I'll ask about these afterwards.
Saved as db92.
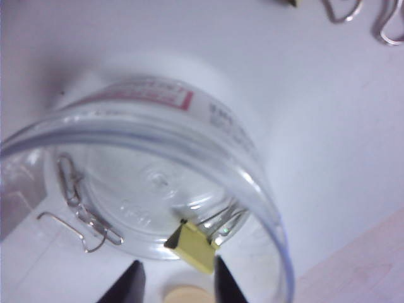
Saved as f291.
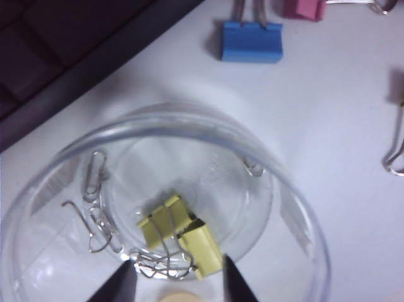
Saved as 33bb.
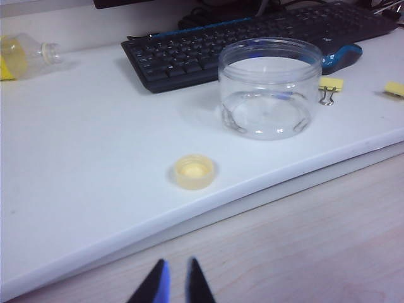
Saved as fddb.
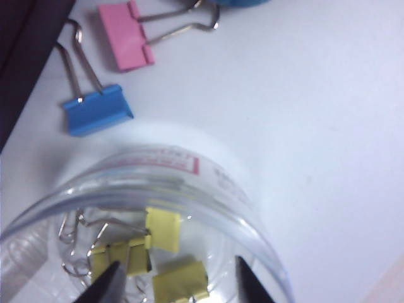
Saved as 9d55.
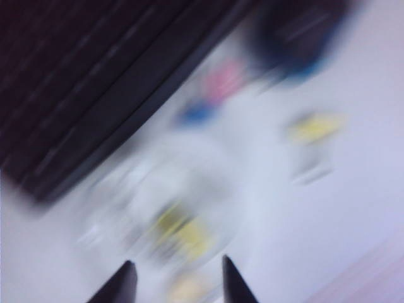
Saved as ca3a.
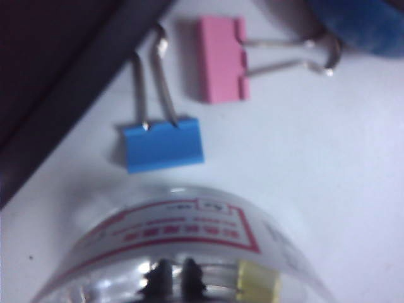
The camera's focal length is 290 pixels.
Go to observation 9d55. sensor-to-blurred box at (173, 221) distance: 0.227m
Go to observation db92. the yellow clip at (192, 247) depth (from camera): 0.137m
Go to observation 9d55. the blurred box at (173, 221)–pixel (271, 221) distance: 0.077m
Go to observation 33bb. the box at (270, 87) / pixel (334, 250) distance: 0.149m
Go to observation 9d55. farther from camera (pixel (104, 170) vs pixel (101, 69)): pixel (104, 170)
